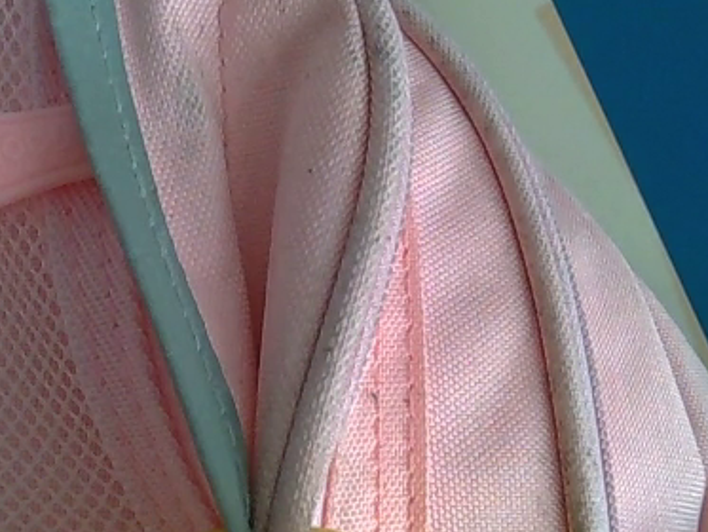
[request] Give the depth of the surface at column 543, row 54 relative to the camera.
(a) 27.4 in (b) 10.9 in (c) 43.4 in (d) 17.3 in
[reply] a
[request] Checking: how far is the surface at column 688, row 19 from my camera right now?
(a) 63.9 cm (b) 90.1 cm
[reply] a
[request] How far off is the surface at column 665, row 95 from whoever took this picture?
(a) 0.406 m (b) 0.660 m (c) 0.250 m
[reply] b
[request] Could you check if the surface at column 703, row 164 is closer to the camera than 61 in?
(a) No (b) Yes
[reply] b
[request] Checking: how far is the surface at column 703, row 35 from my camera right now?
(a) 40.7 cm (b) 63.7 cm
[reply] b
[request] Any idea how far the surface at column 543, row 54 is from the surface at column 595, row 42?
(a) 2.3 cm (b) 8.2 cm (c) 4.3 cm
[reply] c
